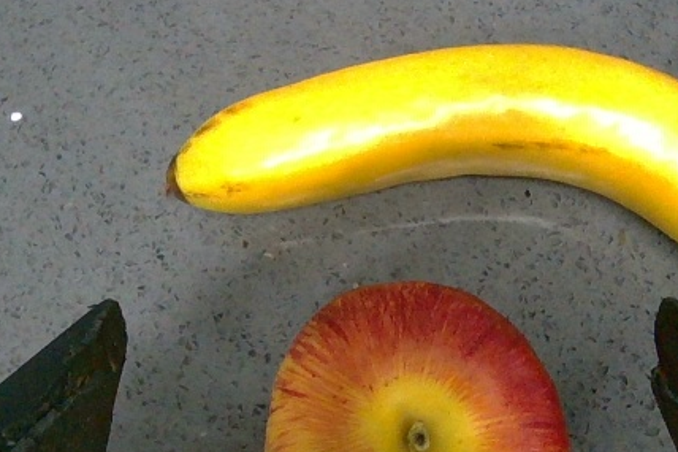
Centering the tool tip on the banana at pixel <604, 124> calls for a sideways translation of 7.1 cm right.
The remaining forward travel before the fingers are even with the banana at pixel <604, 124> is 8.3 cm.
